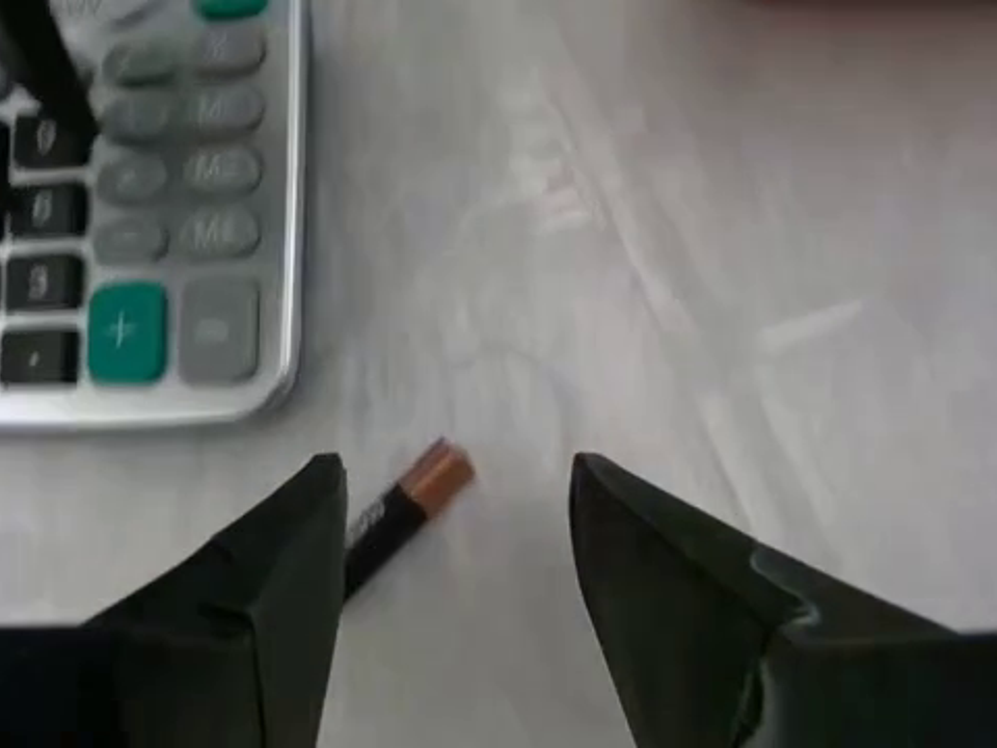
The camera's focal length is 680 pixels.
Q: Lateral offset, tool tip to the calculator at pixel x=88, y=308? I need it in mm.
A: left: 82 millimeters
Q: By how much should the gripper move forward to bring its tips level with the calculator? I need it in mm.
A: approx. 51 millimeters
